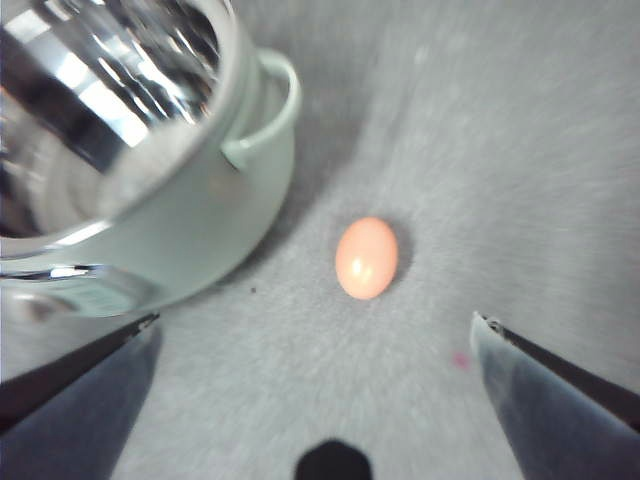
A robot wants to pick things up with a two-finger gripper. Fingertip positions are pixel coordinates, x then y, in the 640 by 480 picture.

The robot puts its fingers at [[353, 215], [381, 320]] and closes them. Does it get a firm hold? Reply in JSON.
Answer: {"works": true}

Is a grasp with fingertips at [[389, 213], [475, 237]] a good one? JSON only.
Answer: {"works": false, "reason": "misses"}

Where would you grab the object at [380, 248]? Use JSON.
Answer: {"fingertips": [[327, 265], [413, 262]]}

